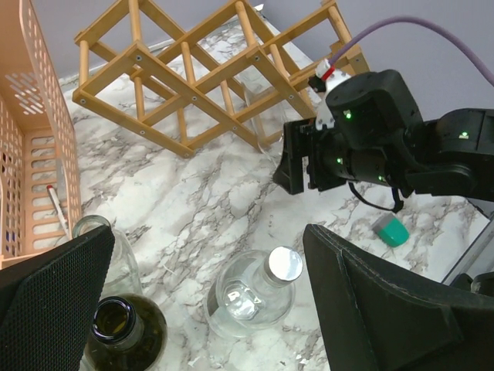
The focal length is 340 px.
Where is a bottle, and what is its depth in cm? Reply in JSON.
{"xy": [248, 301], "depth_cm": 34.9}
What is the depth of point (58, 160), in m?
0.56
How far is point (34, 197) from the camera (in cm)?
52.7
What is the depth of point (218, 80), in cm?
47.0
